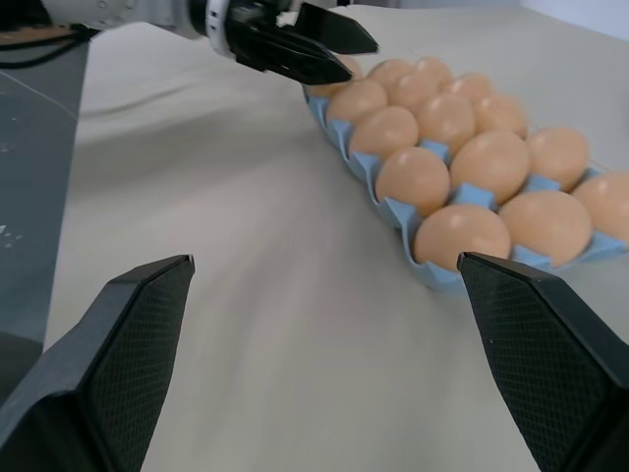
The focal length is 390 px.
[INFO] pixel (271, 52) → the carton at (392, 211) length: 0.134 m
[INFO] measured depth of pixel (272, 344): 0.174 m
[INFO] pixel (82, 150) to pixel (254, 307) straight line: 0.199 m
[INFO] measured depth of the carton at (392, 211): 0.198 m
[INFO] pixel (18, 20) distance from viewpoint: 0.247 m
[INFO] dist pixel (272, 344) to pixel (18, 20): 0.263 m
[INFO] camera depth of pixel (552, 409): 0.065 m
